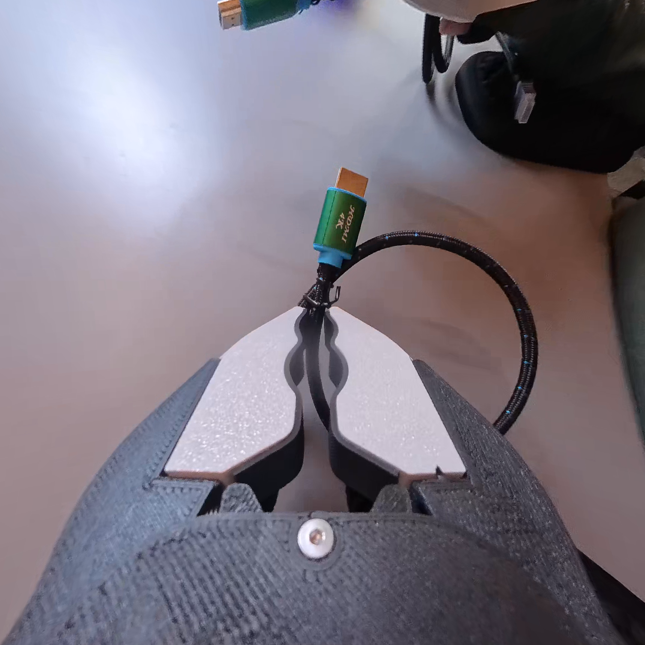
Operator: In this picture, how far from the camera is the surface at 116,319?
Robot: It's 6.5 inches away.
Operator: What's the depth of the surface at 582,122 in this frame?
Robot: Roughly 11.6 inches from the viewpoint.
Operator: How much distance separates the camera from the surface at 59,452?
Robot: Depth: 5.4 inches.
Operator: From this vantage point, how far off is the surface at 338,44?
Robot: I'd say 11.6 inches.
